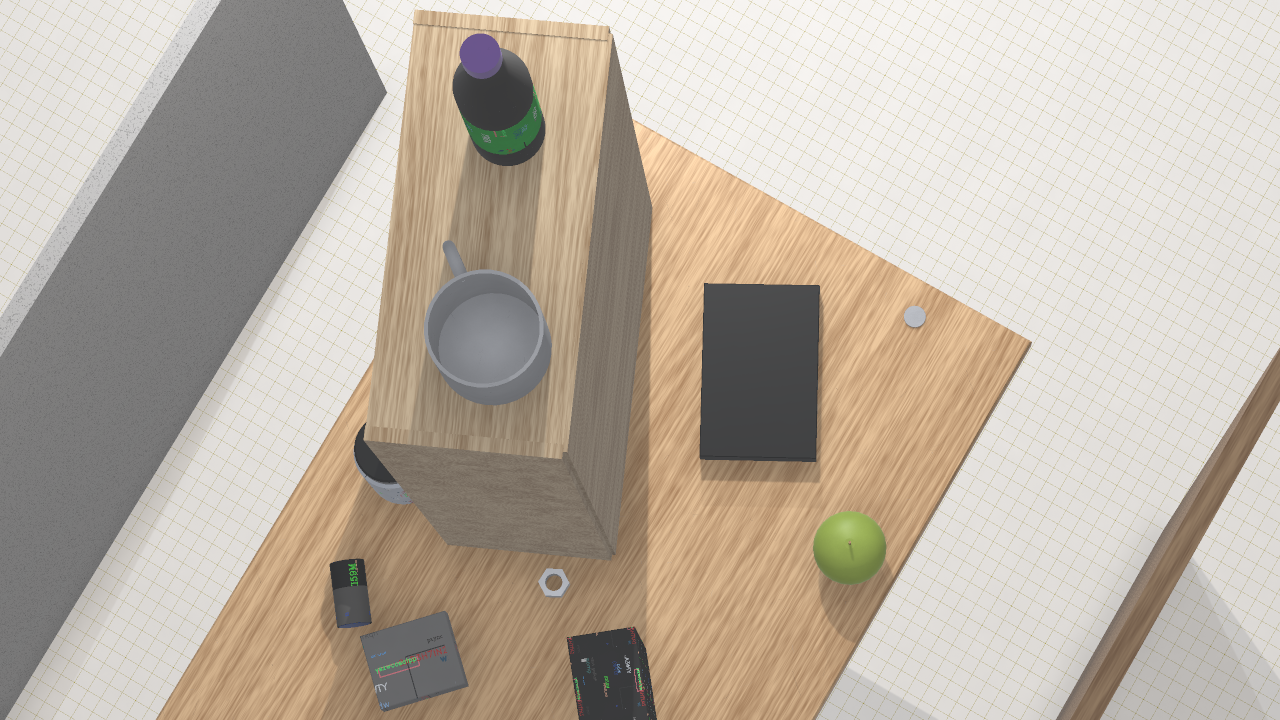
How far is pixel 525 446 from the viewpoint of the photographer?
9.421ft

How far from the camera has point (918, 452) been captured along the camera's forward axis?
348.6 centimetres

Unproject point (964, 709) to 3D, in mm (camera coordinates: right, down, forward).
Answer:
(361, 389, 4091)

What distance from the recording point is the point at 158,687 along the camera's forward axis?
4144 mm

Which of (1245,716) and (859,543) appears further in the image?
(1245,716)

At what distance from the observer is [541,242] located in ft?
9.52

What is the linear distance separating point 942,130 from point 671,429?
843mm

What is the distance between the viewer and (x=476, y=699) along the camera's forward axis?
11.371 ft

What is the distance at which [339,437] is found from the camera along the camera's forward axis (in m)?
3.52

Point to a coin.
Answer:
(914, 316)

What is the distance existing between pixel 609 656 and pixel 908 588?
35.79 inches

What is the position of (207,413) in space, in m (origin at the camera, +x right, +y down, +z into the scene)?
(-0.494, 0.061, 4.198)

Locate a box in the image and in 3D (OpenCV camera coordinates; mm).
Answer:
(414, 661), at (-211, 283, 3446)

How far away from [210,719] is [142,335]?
529 millimetres

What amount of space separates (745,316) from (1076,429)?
2.504ft

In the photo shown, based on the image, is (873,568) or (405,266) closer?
(405,266)

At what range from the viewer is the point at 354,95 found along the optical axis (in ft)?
13.53

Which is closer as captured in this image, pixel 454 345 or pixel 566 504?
pixel 454 345

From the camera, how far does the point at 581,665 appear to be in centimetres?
327.0
